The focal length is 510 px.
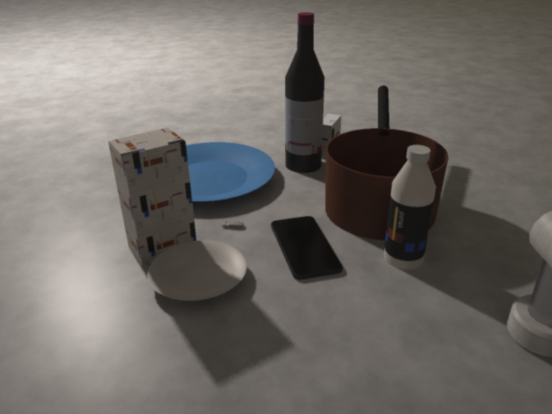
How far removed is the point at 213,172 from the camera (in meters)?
1.029

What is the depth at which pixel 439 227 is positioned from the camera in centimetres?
84.9

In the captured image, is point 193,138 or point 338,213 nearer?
point 338,213

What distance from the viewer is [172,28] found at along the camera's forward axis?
7.590 feet

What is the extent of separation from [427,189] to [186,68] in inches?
48.66

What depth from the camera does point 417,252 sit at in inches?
29.07

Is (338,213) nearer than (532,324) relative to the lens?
No

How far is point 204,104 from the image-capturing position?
1399 millimetres

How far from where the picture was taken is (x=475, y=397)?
55.4 cm

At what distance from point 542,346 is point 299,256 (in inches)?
13.37

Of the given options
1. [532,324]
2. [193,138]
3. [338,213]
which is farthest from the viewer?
[193,138]

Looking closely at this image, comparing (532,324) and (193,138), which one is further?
(193,138)

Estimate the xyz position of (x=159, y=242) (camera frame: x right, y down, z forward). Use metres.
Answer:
(-0.175, 0.054, 0.763)

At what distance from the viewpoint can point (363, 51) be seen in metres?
1.900

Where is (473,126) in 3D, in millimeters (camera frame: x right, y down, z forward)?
(485, -199, 1239)

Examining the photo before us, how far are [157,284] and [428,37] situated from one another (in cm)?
179.4

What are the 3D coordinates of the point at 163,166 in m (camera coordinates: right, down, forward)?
(-0.158, -0.057, 0.712)

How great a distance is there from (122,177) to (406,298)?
1.401 feet

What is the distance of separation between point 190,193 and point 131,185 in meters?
0.092

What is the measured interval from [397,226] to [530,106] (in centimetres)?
86.5

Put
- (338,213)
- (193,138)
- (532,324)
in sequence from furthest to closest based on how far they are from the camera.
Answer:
(193,138)
(338,213)
(532,324)

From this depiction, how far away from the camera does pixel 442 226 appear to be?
0.852m

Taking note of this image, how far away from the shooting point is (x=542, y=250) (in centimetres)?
57.1
